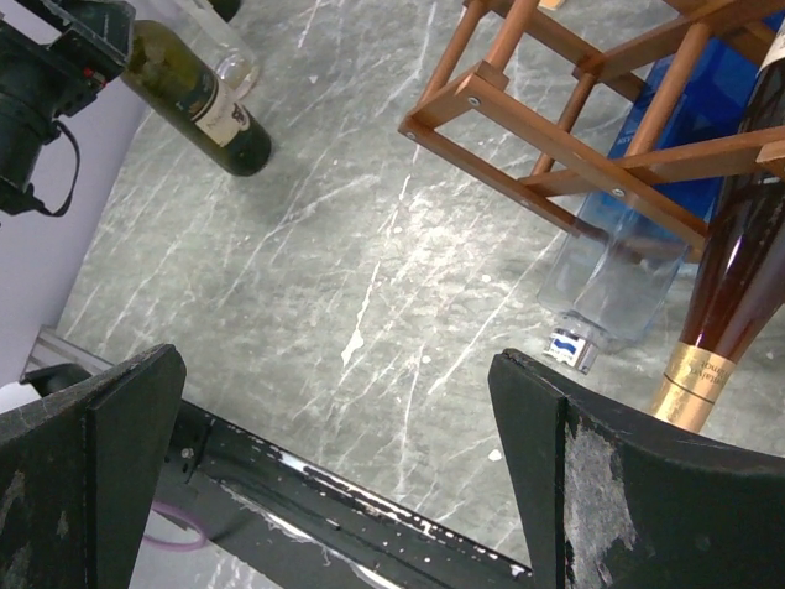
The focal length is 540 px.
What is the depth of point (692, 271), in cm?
42.3
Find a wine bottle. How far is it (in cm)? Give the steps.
Position in the image: (169, 77)
Endpoints: (172, 124), (216, 75)
Apparent size = √((216 - 172)² + (124 - 75)²) = 66 px
Actual size ≈ 7.3 cm
Distance = focal length × actual size / apparent size = 540 × 7.3 / 66 = 59.7 cm
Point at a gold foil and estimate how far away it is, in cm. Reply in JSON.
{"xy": [697, 374], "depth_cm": 28.9}
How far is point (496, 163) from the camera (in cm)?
53.0
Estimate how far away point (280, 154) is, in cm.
67.6
